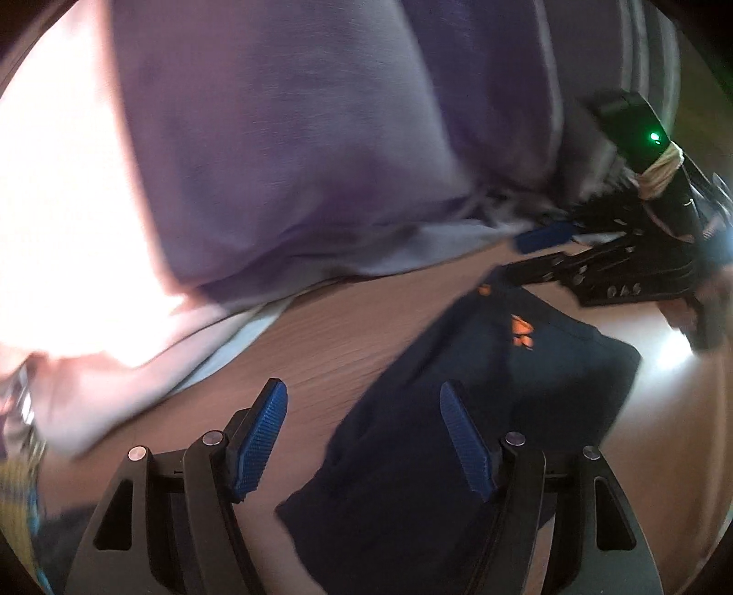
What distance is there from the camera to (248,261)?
0.767 ft

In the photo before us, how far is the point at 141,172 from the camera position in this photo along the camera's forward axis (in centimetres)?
14.7

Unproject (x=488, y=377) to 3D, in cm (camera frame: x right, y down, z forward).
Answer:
(10.9, 6.2, 22.9)

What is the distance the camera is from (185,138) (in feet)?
0.45

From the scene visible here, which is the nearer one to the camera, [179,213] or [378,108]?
[378,108]

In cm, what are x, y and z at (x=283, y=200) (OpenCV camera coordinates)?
(-5.7, -7.6, 18.9)

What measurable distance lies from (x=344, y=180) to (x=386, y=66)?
8.9 cm

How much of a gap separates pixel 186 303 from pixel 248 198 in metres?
0.14

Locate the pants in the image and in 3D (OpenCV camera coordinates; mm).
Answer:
(405, 450), at (32, 110, 198)

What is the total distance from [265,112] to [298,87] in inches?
0.97

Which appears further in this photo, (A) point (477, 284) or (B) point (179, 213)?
(A) point (477, 284)

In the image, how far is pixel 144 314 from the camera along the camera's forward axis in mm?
224

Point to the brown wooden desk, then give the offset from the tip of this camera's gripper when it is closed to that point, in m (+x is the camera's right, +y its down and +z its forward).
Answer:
(330, 338), offset (-0.034, -0.002, 0.165)

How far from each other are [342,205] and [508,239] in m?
0.29

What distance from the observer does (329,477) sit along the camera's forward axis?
195 mm

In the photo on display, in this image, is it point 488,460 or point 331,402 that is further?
point 331,402

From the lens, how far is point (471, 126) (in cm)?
25.9

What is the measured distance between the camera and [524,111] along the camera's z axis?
208 millimetres

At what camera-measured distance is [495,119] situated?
23.7 centimetres
